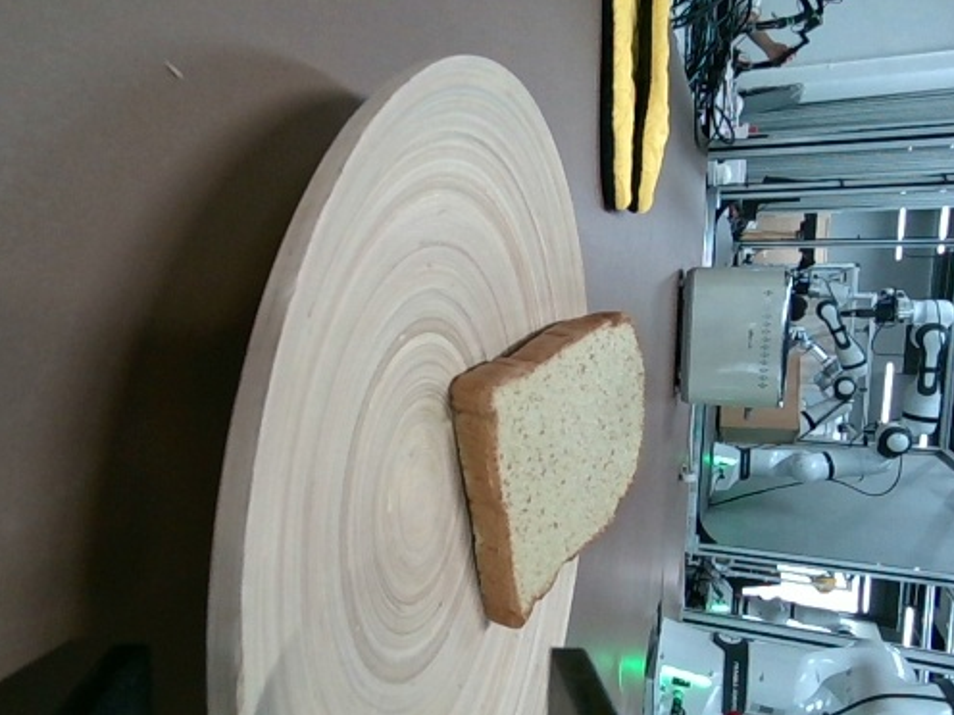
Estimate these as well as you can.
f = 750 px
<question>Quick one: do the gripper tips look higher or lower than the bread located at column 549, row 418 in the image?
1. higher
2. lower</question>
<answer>2. lower</answer>
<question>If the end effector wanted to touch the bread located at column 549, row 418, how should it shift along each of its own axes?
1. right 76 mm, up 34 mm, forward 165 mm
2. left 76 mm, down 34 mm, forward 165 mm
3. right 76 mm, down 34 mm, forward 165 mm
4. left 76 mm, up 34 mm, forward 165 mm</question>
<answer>1. right 76 mm, up 34 mm, forward 165 mm</answer>
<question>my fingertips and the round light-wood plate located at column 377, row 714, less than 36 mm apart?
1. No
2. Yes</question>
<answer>1. No</answer>
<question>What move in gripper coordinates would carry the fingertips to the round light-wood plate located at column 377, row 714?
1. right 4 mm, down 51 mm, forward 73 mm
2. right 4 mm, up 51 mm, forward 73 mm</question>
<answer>1. right 4 mm, down 51 mm, forward 73 mm</answer>
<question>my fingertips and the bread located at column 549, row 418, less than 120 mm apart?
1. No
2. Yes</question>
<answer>1. No</answer>
